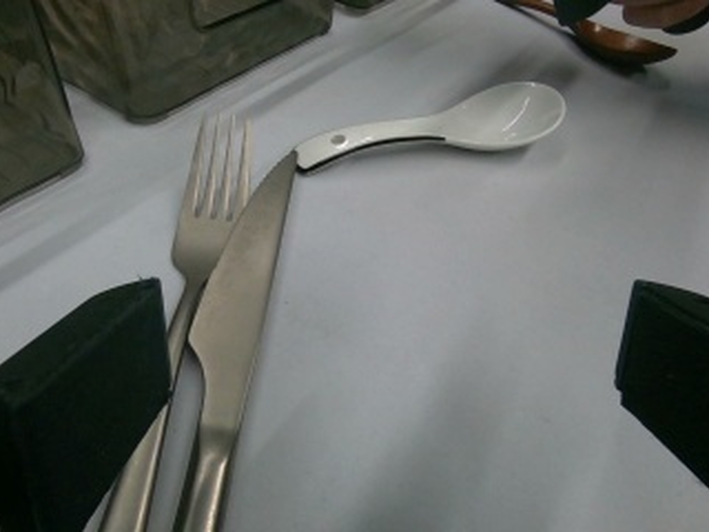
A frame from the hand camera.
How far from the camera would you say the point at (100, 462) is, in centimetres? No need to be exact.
Close to 7cm.
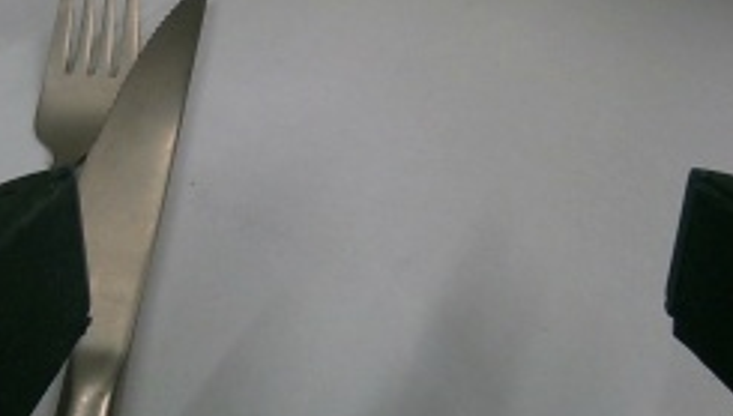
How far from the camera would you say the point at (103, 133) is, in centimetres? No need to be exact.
Close to 16cm.
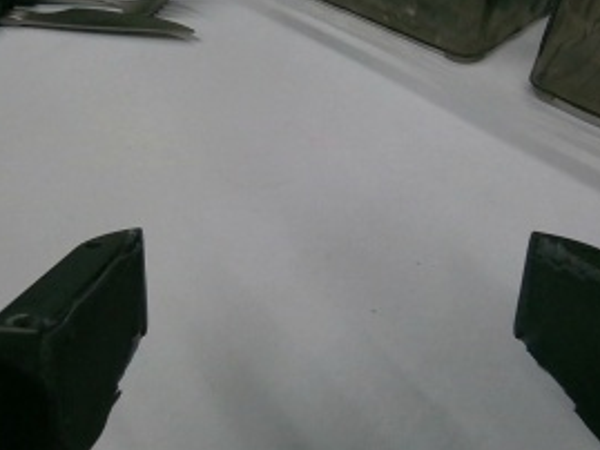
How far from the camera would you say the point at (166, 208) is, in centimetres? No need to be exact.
Close to 18cm.
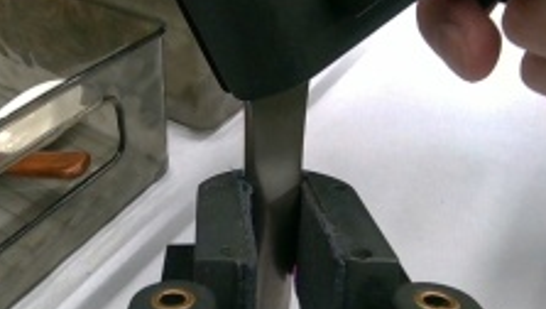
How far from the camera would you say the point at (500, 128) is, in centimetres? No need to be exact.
Close to 32cm.
